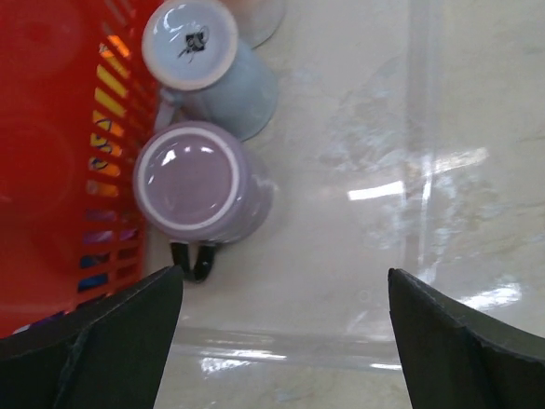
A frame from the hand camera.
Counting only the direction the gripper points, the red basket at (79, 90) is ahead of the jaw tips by 114 millimetres.
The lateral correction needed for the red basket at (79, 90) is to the left.
